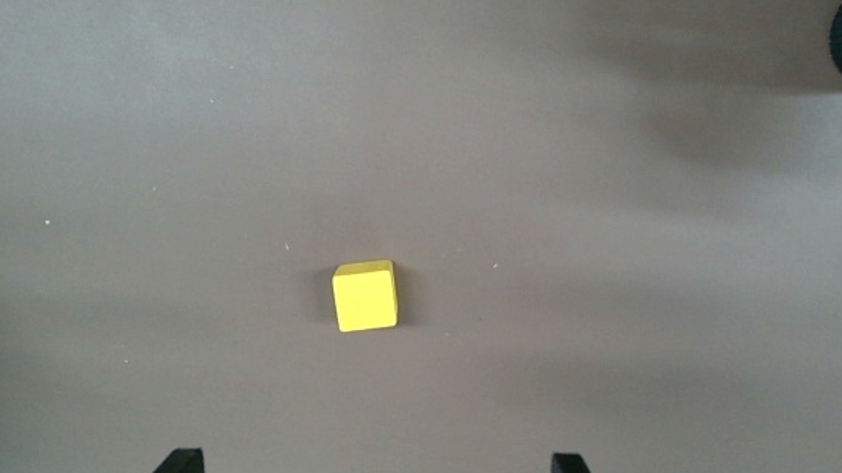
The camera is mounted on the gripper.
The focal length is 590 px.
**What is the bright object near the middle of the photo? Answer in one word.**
Block

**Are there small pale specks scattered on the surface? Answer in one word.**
Yes

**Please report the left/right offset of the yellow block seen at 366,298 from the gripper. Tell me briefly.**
Looks like 3.4 centimetres to the left.

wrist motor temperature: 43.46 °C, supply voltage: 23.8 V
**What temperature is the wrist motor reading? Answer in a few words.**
43.46 °C

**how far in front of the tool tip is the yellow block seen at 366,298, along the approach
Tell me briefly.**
33.7 centimetres.

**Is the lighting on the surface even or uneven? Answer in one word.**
Uneven

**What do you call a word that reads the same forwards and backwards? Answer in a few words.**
A palindrome

